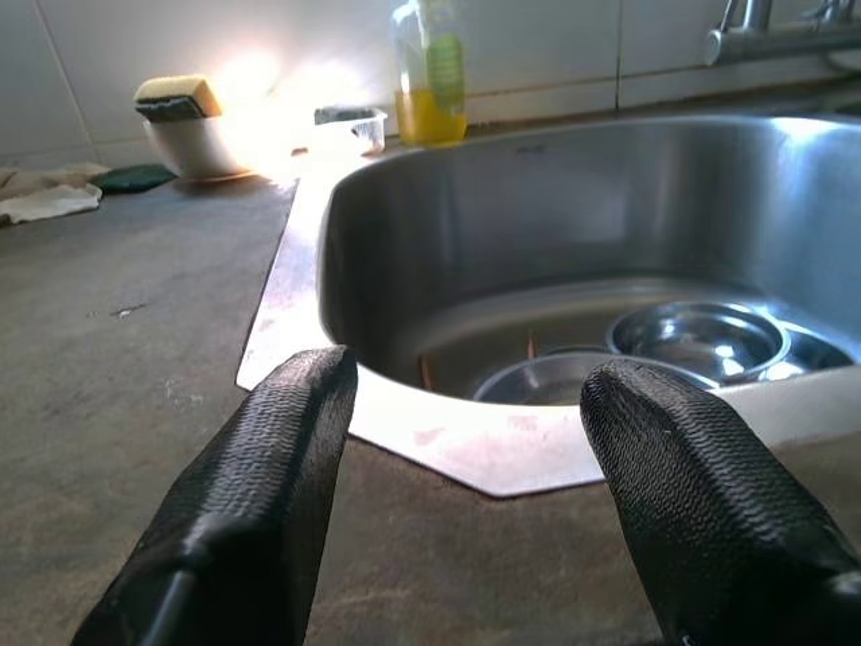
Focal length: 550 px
Could you tell me whether the sponge would fit into a gap 8 centimetres wide? (Y/N)
Y
Work out how long the sponge is. Report lengths in cm. Roughly is fine. Don't use digits.
Seven centimetres
Find the depth of the small steel bowl at [724, 342]. Report lengths in cm. Roughly is fine. Don't use digits.
Fifty centimetres
How far off is the sponge at [168, 97] from the small steel bowl at [724, 342] (cm)? Roughly is fine. Don't use digits.
Fifty-three centimetres
How far away from the viewer does the sponge sit (cm)? Roughly is fine. Don't use digits.
Forty-five centimetres
